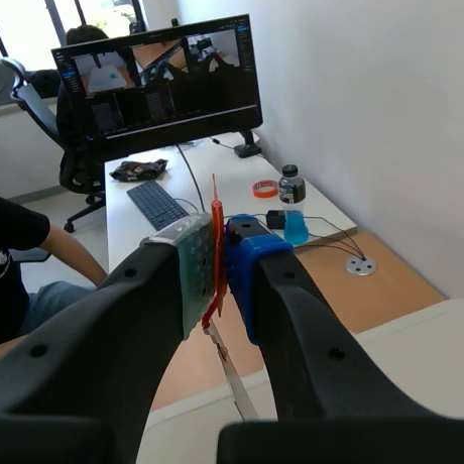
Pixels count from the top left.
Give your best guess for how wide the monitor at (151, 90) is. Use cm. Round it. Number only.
36
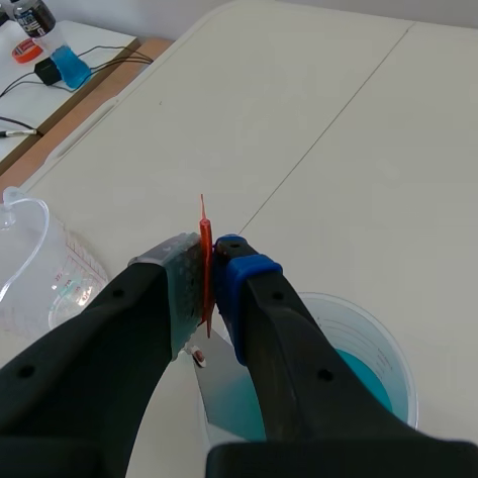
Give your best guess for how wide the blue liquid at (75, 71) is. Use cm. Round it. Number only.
6
